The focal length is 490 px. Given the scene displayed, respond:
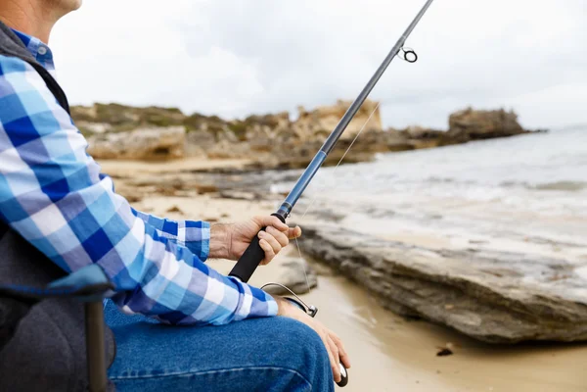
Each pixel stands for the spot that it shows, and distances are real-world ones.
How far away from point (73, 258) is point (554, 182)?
11815mm

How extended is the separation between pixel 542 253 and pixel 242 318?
3701mm

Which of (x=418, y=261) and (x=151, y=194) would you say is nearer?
(x=418, y=261)

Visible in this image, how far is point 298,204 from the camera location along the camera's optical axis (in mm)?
9164

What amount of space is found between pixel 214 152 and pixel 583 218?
2540cm

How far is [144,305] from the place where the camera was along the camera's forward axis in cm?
114

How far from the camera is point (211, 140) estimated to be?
107 ft

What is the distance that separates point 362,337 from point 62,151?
7.44 ft

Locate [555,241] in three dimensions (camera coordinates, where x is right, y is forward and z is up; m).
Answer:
(2.56, 4.78, -0.44)

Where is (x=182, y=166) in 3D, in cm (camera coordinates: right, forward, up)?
(-509, 2242, 137)

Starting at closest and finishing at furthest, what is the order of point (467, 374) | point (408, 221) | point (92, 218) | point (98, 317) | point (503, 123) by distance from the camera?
point (98, 317) → point (92, 218) → point (467, 374) → point (408, 221) → point (503, 123)

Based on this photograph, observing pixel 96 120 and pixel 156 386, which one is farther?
pixel 96 120

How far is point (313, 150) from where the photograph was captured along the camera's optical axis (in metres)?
34.9

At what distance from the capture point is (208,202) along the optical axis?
335 inches

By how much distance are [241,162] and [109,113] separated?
26729 mm

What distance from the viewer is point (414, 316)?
3.05 metres

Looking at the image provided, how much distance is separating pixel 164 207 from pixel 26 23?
253 inches

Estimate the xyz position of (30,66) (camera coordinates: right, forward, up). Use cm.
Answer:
(-54, 100, 27)

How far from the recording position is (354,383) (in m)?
2.39

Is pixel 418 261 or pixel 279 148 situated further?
pixel 279 148

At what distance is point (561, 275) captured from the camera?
3.02m

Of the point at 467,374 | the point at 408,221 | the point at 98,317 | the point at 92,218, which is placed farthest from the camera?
the point at 408,221

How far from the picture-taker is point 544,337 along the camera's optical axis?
256cm
